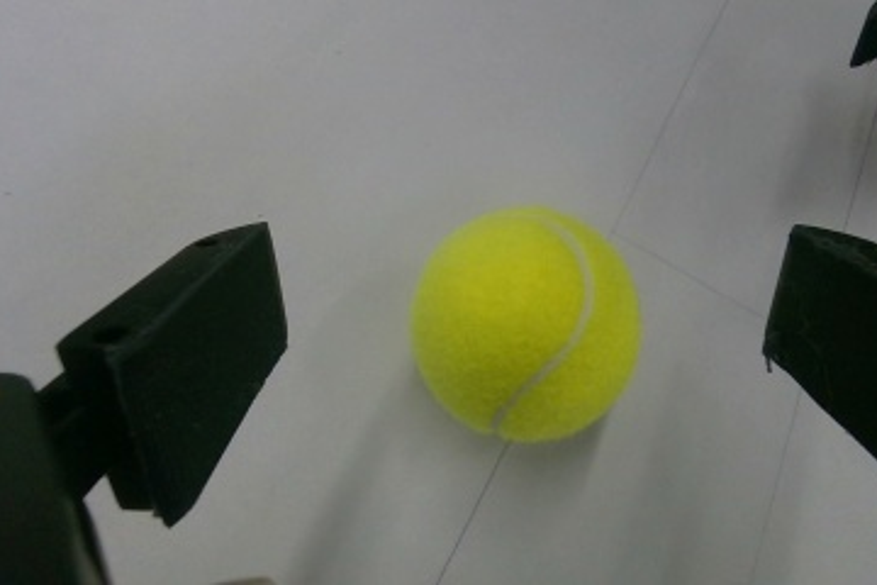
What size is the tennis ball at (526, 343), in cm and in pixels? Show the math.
Real size: about 6.2 cm
Endpoints: (526, 208), (526, 439)
Size in pixels = 439 - 208 = 231 px
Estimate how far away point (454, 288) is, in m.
0.132
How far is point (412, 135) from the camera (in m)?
0.218
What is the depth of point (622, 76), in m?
0.251
